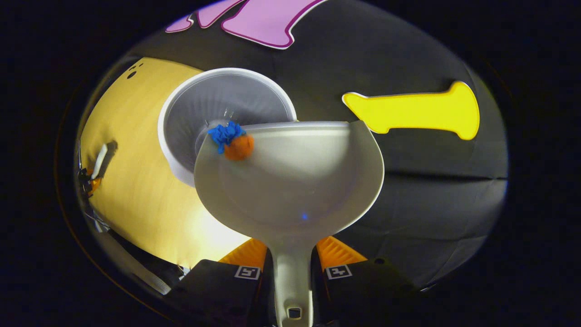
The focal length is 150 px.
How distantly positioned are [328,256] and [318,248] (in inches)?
0.56

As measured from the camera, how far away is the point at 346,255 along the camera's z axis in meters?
0.085

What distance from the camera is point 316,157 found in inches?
7.15

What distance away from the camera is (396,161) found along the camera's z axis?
0.406 metres

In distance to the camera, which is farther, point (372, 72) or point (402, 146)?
point (402, 146)

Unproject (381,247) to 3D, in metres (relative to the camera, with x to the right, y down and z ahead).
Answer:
(0.400, 0.408, 0.460)

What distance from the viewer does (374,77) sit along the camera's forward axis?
0.187 m

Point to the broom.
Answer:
[97, 173]

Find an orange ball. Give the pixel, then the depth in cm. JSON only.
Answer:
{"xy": [238, 147], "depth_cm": 17.6}

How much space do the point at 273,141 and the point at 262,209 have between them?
10.0 centimetres

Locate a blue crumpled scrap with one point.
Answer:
[225, 132]

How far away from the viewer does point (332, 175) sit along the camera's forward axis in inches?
6.89

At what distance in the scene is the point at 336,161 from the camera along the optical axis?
0.589 ft

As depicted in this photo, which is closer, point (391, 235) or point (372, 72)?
point (372, 72)

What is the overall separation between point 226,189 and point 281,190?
7.0cm

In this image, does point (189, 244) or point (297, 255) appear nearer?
point (297, 255)

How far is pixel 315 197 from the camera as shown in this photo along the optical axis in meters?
0.167

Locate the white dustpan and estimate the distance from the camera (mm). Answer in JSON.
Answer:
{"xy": [295, 181], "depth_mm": 176}

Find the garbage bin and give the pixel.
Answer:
(218, 104)

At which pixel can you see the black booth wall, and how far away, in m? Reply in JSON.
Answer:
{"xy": [408, 181], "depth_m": 0.455}

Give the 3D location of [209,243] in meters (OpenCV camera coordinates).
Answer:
(-0.260, 0.272, 0.344)

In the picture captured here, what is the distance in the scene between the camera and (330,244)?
105 millimetres
